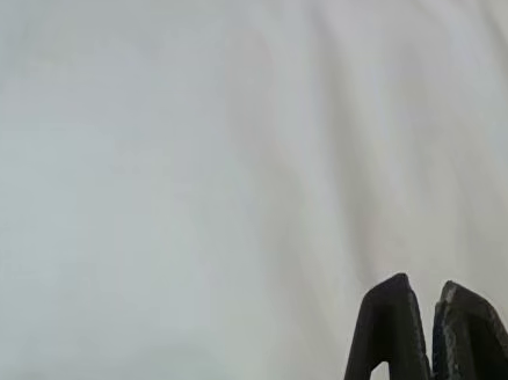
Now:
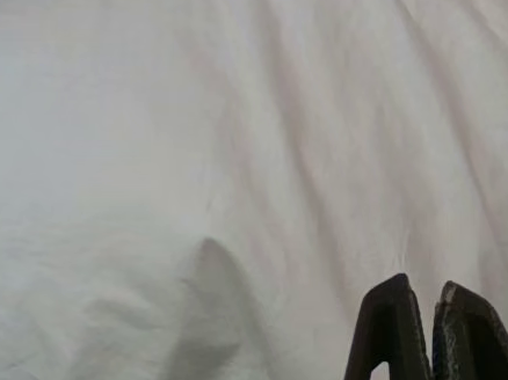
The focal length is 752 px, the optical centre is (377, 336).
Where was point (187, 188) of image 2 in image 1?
[237, 321]
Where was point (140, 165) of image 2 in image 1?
[187, 287]
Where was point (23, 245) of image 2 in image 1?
[73, 370]
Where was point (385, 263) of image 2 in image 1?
out of view
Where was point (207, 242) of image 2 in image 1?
out of view
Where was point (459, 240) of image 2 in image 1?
out of view
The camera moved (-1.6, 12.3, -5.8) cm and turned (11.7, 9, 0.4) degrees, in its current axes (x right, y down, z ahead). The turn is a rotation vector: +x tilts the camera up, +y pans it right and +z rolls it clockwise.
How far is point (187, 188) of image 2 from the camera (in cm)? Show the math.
Match in image 1: (237, 321)
Lens distortion: small
Corrected for the turn = (237, 321) rotated by (-11.7, -9, -0.4) degrees = (106, 481)
Parallax in y = 481 - 188 = 293 px
Pixels from centre = 481 - 336 = 145 px
Depth = (focal length × move down - pixels from centre × move ahead) / parallax = (752 × 12.3 - 145 × (-5.8)) / 293 = (9249.6 - (-841)) / 293 = 10090.6 / 293 = 34.4 cm
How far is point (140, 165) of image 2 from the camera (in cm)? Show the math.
Match in image 1: (187, 287)
Lens distortion: small
Corrected for the turn = (187, 287) rotated by (-11.7, -9, -0.4) degrees = (53, 445)
Parallax in y = 445 - 165 = 280 px
Pixels from centre = 445 - 336 = 109 px
Depth = (focal length × move down - pixels from centre × move ahead) / parallax = (752 × 12.3 - 109 × (-5.8)) / 280 = (9249.6 - (-632.2)) / 280 = 9881.8 / 280 = 35.3 cm
